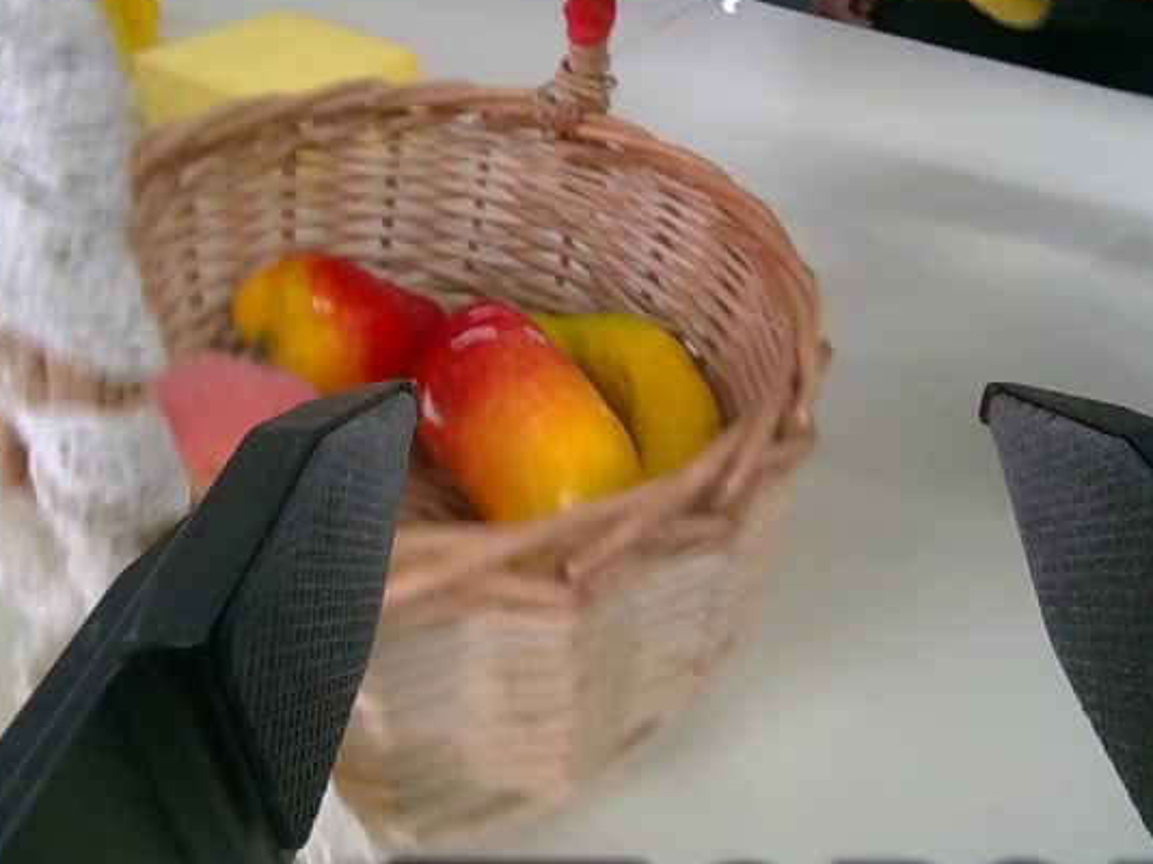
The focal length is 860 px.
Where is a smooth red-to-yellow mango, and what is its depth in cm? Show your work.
Location: (521, 428)
Opposite edges: (452, 475), (578, 370)
Size in pixels = √((578 - 452)² + (475 - 370)²) = 164 px
Physical size ≈ 4.5 cm
Distance = focal length × physical size / size in pixels = 860 × 4.5 / 164 = 23.6 cm
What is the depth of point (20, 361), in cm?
11.3
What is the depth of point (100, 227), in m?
0.105
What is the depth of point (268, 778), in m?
0.064
